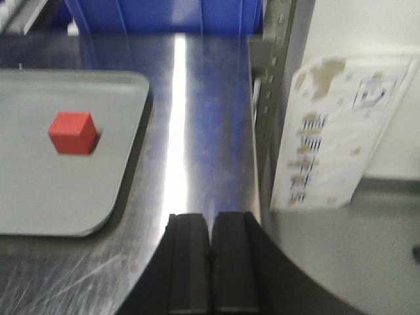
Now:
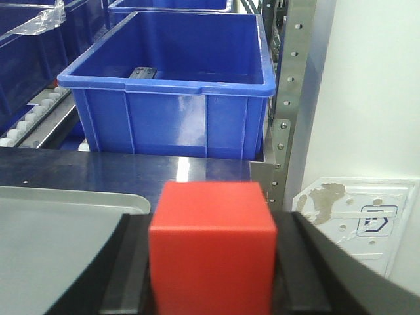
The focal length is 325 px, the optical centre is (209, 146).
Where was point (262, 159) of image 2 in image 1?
[261, 35]
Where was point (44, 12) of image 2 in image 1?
out of view
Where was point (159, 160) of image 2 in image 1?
[154, 41]
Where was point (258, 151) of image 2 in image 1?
[257, 25]
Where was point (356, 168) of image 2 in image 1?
[359, 41]
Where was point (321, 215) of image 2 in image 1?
[319, 90]
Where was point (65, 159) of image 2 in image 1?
[55, 43]
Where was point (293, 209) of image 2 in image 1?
[292, 85]
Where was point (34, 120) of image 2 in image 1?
[15, 4]
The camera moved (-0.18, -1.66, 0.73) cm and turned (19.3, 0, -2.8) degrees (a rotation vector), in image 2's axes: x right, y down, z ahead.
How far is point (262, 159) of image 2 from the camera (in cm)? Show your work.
Match in image 1: (261, 35)
Lens distortion: small
Without the rotation = (261, 35) rotated by (-19.3, 0, 2.8) degrees = (261, 151)
Disparity in y = 151 - 159 = -8 px, too small to triangulate
Depth by eye ~ 59.5 cm
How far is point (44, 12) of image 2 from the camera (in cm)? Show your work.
Match in image 1: out of view, so can't triangulate
Depth by eye ~ 76.2 cm
